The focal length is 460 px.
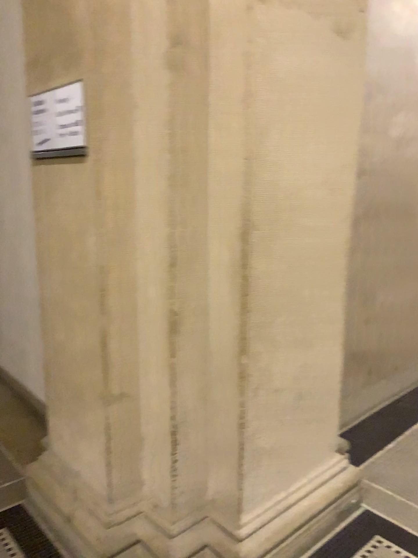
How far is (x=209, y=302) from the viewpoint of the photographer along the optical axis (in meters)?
1.68

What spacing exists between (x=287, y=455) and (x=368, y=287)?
1344mm

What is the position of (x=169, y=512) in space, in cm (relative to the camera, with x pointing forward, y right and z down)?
(176, -15, 89)

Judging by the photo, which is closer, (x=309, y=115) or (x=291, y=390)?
(x=309, y=115)

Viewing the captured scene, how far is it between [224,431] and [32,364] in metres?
1.74

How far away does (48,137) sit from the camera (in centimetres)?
175

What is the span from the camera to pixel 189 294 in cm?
166

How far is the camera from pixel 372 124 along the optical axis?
261 cm

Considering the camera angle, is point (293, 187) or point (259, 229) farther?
point (293, 187)

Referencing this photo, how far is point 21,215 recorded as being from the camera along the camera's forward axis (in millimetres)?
2764

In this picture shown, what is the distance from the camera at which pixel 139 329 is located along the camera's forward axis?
5.74 ft

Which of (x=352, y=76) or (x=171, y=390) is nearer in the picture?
(x=171, y=390)

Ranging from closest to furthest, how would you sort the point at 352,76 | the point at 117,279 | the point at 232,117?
the point at 232,117, the point at 117,279, the point at 352,76

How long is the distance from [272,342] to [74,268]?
0.79 metres

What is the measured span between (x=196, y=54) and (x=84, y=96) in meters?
0.39

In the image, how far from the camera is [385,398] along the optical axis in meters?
3.22

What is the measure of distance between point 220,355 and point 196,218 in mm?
501

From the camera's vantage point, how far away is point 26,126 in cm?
271

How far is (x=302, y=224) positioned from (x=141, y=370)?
0.82 m

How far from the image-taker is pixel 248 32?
1.43m

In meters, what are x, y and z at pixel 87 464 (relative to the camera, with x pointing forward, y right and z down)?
(1.86, -0.49, 0.75)

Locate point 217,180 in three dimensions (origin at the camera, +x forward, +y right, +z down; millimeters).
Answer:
(1583, 27, -329)

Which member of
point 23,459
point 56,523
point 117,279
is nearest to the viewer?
point 117,279
